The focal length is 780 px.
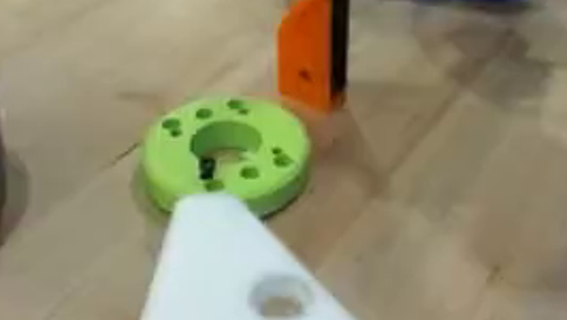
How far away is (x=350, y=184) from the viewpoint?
42.3cm

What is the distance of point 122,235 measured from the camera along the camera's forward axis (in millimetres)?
400

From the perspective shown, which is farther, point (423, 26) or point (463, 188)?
point (423, 26)

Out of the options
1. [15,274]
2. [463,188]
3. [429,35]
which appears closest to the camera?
[15,274]

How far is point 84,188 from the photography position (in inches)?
16.83

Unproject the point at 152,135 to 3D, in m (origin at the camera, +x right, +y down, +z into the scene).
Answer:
(-0.069, -0.014, 0.426)

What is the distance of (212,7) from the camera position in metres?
0.58

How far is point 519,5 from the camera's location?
573 mm

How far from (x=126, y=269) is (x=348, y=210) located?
0.371ft

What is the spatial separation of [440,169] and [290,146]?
0.283 ft

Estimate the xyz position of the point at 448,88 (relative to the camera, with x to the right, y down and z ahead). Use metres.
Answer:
(0.107, -0.046, 0.492)

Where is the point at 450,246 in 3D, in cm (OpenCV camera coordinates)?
(8.4, 4.3, 38.6)

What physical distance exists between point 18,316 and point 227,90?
0.19 metres

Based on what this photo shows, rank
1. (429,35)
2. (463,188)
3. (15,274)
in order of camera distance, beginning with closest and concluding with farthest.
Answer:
(15,274), (463,188), (429,35)

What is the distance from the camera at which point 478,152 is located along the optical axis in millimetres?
440

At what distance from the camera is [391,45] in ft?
1.74

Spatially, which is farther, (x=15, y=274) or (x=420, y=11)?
(x=420, y=11)

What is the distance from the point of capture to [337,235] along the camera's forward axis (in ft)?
1.30

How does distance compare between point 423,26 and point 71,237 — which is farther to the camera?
point 423,26

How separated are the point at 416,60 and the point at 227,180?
0.606ft

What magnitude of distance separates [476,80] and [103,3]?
27.8 centimetres

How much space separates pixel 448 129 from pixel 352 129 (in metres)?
0.06

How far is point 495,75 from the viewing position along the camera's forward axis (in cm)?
50.2
